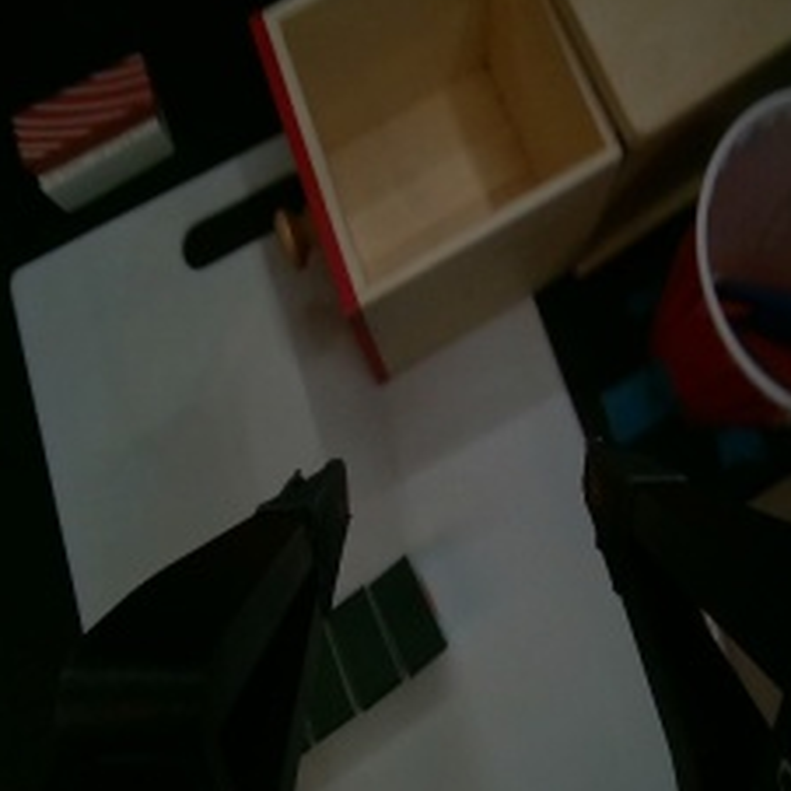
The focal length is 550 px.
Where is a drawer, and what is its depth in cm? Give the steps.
Position in the image: (477, 264)
Endpoints: (309, 197), (587, 73)
Size in pixels = √((587 - 309)² + (197 - 73)²) = 304 px
Physical size ≈ 12.5 cm
Distance from the camera = focal length · physical size / size in pixels = 550 · 12.5 / 304 = 22.6 cm
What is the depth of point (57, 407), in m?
0.30
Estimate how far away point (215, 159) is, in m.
0.33
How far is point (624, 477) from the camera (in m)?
0.12
